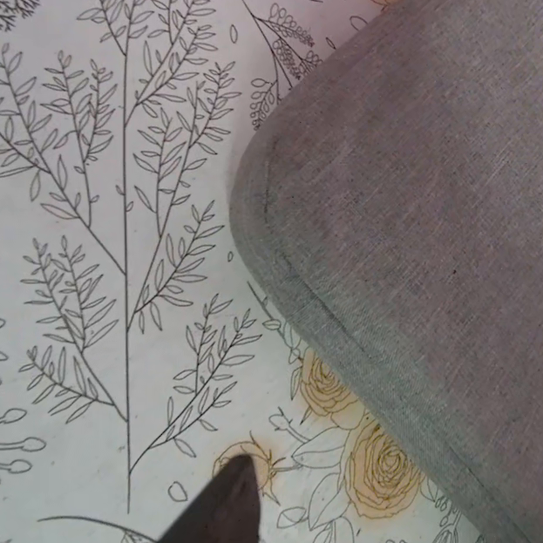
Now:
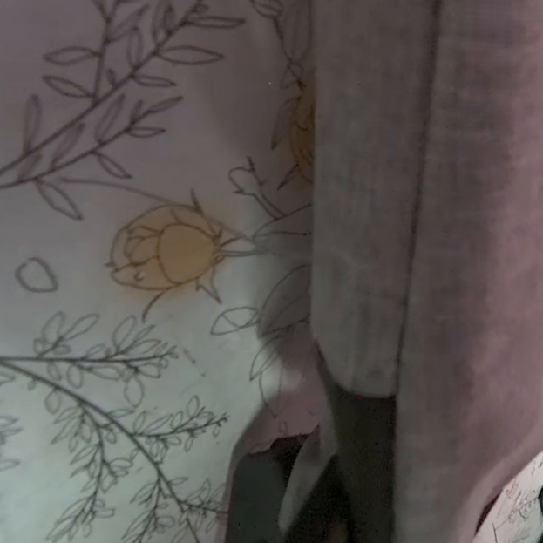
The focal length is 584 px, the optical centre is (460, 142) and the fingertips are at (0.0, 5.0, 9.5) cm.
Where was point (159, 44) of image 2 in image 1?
[222, 359]
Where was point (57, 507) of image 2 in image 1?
out of view
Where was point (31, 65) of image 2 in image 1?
[168, 383]
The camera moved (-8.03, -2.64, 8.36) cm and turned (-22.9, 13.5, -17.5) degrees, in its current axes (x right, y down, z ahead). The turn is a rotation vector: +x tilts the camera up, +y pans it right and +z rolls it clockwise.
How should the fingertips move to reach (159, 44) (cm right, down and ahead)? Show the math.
Same point in image 1: (222, 359)
Lens distortion: small
Without the rotation = (222, 359) rotated by (22.9, -13.5, 17.5) degrees = (31, 21)
Shift in x = 31 − 159 = -128 px
Pixels from centre = 31 − 460 = -429 px
Depth = (focal length × move right − pixels from centre × move ahead) ÷ shift = (584 × (-8.03) − (-429) × 8.36) ÷ (-128) = (-4689.52 − (-3586.44)) ÷ (-128) = -1103.08 ÷ (-128) = 8.6 cm
Right of the camera = (x − centre x) × depth ÷ focal length = (159 − 460) × 8.6 ÷ 584 = -4.4 cm
Down from the camera = (y − centre y) × depth ÷ focal length = (44 − 142) × 8.6 ÷ 584 = -1.4 cm
From the fingertips = (right, down, depth) − fingertips = (-4.4, -1.4, 8.6) − (0.0, 5.0, 9.5) = (-4.4, -6.4, -0.9) cm
Between the fingers? no
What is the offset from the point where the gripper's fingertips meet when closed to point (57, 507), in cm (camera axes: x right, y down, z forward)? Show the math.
Same point in image 1: out of view, so can't triangulate
Estimated depth ≈ 10.7 cm
Right of the camera ≈ -7.4 cm
Down from the camera ≈ 6.3 cm
From the fingertips = (right, down, depth) − fingertips = (-7.4, 6.3, 10.7) − (0.0, 5.0, 9.5) = (-7.4, 1.3, 1.2) cm
Between the fingers? no
